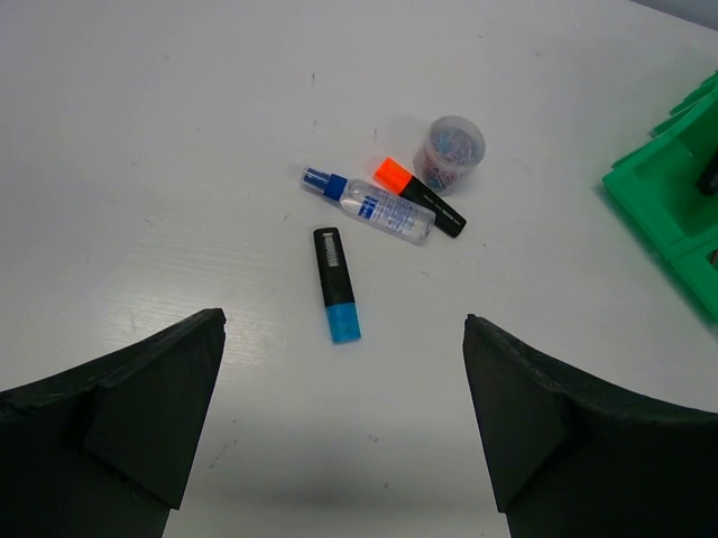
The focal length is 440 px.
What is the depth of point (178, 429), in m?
0.114
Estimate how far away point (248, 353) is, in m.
0.370
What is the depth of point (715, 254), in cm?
52.5
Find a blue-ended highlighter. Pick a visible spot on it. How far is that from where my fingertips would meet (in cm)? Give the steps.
Where the fingertips would meet: at (341, 322), depth: about 14.9 cm
Blue-ended highlighter: at (334, 280), depth: about 39.0 cm
Forward = object depth - fingertip depth = 39.0 - 14.9 = 24.1 cm
Right of the fingertips: about -1.5 cm
Down from the fingertips: about -1.0 cm
Straight-line distance = sqrt(forward^2 + right^2 + down^2) = sqrt(24.1^2 + (-1.5)^2 + (-1.0)^2) = 24.2 cm
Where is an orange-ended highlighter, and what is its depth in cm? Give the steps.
Position in the image: (395, 178)
Opposite edges: (380, 167), (461, 229)
Apparent size = sqrt((461 - 380)^2 + (229 - 167)^2) = 102 px
True size: about 10.1 cm
Depth = focal length * true size / apparent size = 440 * 10.1 / 102 = 43.6 cm
